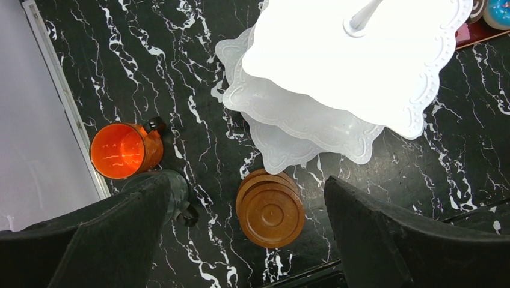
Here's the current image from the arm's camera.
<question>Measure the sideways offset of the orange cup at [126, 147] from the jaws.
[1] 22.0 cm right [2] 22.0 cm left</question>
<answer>2</answer>
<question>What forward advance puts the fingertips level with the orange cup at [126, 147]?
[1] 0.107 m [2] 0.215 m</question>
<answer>2</answer>
